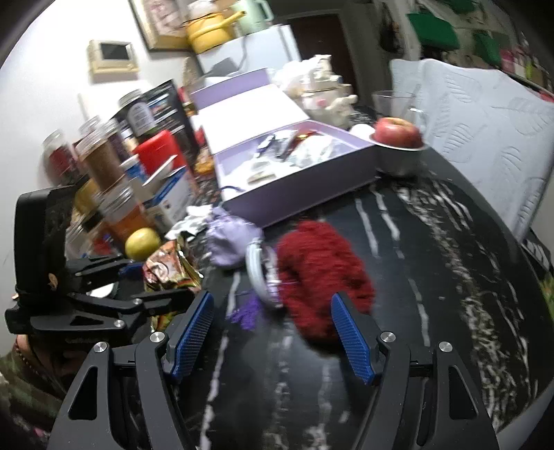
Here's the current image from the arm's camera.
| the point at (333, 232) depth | 166 mm |
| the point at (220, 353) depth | 170 mm |
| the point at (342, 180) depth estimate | 272 mm |
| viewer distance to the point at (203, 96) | 469 mm |
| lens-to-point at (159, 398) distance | 44 mm |
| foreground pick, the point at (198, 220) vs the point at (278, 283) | The point at (278, 283) |
